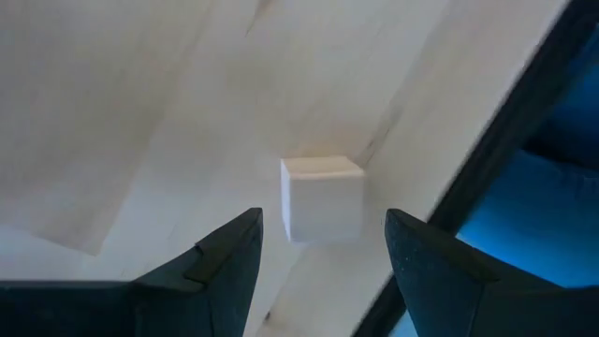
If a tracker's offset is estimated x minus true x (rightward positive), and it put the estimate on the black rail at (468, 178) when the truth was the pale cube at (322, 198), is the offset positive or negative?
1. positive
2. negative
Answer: 1. positive
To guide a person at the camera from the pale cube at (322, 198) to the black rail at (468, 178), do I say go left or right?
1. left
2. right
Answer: 2. right
